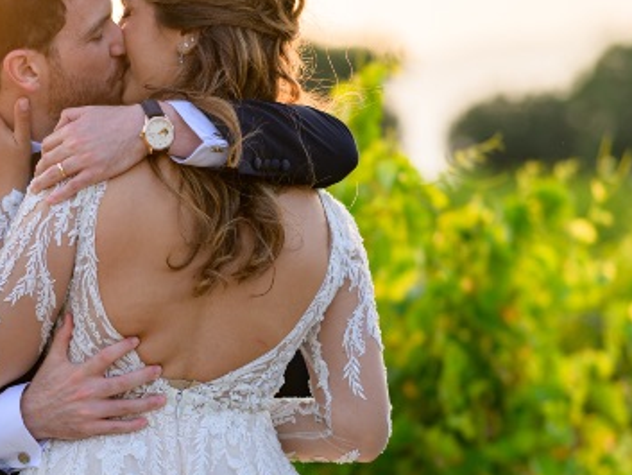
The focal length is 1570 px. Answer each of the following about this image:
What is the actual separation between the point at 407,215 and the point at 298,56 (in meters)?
1.91

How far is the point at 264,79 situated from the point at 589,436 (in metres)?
3.27

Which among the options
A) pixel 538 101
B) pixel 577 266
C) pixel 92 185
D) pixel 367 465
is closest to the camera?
pixel 92 185

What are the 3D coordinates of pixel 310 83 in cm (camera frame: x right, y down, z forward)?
(-1, -29, 297)

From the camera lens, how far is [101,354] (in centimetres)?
245

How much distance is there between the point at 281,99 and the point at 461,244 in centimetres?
219

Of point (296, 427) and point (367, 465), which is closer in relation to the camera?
point (296, 427)

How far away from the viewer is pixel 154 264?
2.37 m

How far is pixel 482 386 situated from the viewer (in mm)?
4774

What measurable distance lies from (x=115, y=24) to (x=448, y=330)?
92.2 inches

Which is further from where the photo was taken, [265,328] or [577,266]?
[577,266]

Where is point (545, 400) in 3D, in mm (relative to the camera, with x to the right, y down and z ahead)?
(701, 502, 4886)

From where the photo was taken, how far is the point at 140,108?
2.40 metres

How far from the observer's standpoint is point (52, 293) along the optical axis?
239 centimetres

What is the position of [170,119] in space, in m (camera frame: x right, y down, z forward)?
(-0.22, -0.18, 2.37)

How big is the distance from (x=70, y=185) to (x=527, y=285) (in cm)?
278

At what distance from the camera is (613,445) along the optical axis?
5.62 m

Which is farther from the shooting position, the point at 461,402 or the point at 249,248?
the point at 461,402

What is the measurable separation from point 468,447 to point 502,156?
165 feet

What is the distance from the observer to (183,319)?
2459mm

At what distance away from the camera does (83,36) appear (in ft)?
8.39

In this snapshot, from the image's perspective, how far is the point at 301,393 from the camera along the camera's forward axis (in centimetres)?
298

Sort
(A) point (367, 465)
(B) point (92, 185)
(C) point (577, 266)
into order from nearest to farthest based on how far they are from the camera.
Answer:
(B) point (92, 185) → (A) point (367, 465) → (C) point (577, 266)
